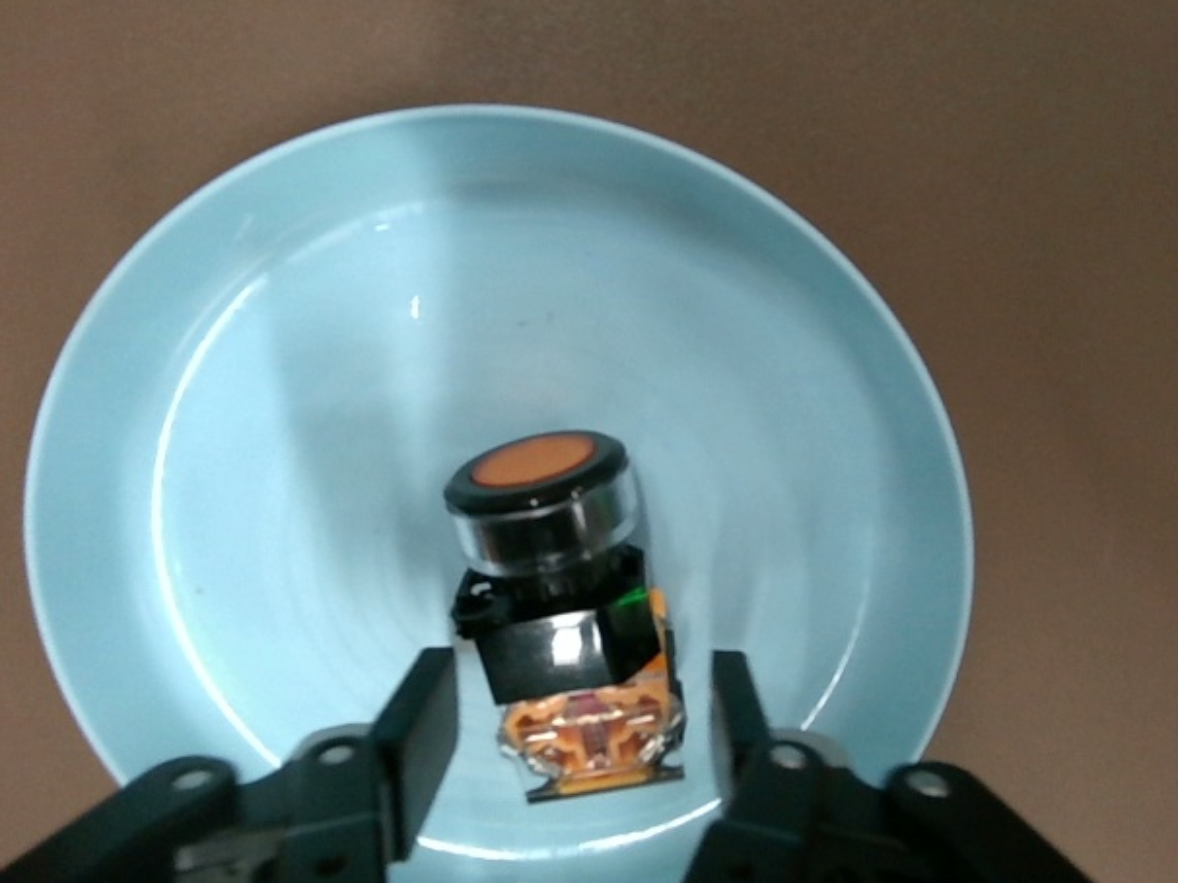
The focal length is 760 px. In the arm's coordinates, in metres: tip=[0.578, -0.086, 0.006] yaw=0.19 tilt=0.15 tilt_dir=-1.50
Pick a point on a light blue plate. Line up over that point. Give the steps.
Light blue plate: pixel (290, 343)
Going straight down, the gripper lands at: (581, 713)
Offset right in the picture ≈ -0.056 m
Offset up in the picture ≈ 0.081 m
Picture right, in the arm's axes = (cos(yaw), sin(yaw)) = (cos(0.19), sin(0.19)) = (0.982, 0.189)
Picture up, in the arm's axes = (-sin(yaw), cos(yaw)) = (-0.189, 0.982)
Move = offset right * picture right + offset up * picture up = -0.056 * (0.982, 0.189) + 0.081 * (-0.189, 0.982) = (-0.070, 0.069) m
Goal = tip + move = (0.578, -0.086) + (-0.070, 0.069) = (0.508, -0.017) m
Length of the move = sqrt((-0.070)^2 + 0.069^2) = 0.098 m
Lined up before the move (within 0.02 m)? 0.098 >= 0.02, so no
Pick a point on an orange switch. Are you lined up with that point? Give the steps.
Orange switch: pixel (554, 588)
Going straight down, the gripper lands at: (581, 713)
Offset right in the picture ≈ -0.002 m
Offset up in the picture ≈ 0.038 m
Picture right, in the arm's axes = (cos(yaw), sin(yaw)) = (cos(0.19), sin(0.19)) = (0.982, 0.189)
Picture up, in the arm's axes = (-sin(yaw), cos(yaw)) = (-0.189, 0.982)
Move = offset right * picture right + offset up * picture up = -0.002 * (0.982, 0.189) + 0.038 * (-0.189, 0.982) = (-0.009, 0.037) m
Goal = tip + move = (0.578, -0.086) + (-0.009, 0.037) = (0.569, -0.049) m
Length of the move = sqrt((-0.009)^2 + 0.037^2) = 0.038 m
Lined up (within 0.02 m)? 0.038 >= 0.02, so no
